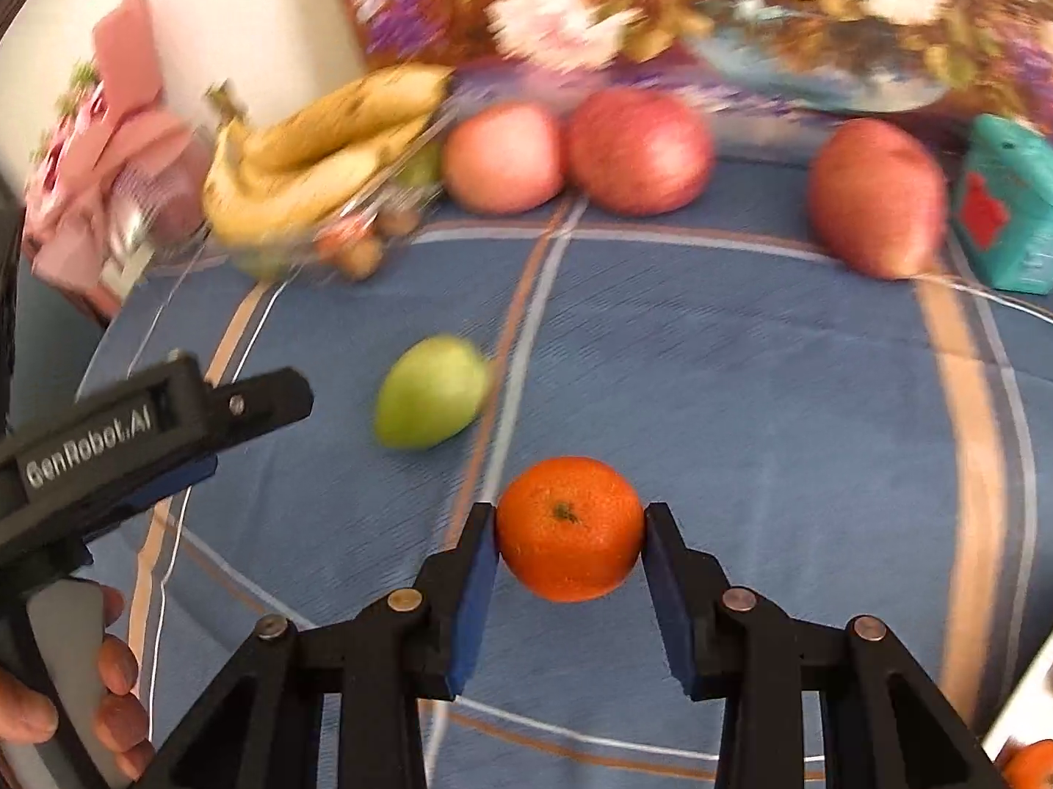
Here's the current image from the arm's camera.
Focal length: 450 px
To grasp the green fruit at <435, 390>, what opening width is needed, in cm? 3.8 cm
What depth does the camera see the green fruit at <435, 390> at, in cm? 16.8 cm
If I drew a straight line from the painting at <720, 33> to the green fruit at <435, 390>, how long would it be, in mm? 249 mm
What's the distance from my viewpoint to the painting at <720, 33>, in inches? 7.2 in
